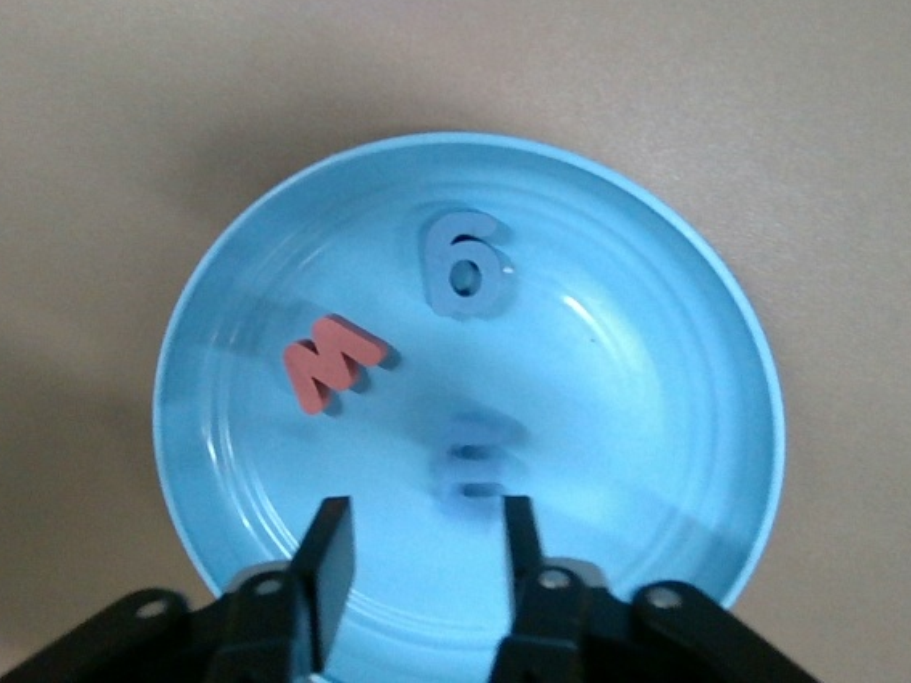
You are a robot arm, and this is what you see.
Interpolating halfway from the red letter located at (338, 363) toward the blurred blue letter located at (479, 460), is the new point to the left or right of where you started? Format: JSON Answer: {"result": "right"}
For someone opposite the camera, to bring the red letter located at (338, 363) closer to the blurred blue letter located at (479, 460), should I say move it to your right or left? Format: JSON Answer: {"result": "left"}
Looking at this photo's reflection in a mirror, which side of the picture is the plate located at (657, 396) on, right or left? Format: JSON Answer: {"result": "left"}
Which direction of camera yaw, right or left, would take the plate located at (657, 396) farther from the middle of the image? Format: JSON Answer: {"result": "left"}
